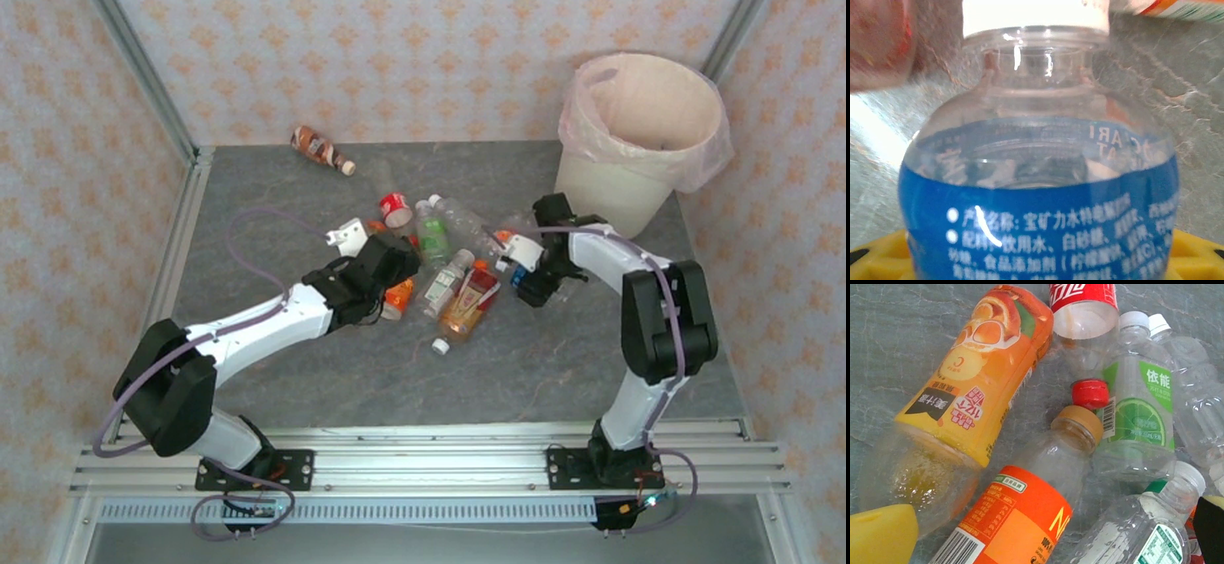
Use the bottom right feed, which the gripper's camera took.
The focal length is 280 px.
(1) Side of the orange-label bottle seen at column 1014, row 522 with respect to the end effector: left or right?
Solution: Left.
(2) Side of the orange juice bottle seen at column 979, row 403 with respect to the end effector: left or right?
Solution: Left.
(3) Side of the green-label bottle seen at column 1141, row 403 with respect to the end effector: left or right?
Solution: Right.
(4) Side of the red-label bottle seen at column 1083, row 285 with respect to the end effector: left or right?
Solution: Right.
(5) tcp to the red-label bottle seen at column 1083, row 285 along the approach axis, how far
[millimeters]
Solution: 186 mm.
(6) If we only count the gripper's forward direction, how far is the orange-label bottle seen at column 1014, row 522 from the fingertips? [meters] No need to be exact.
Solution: 0.05 m.
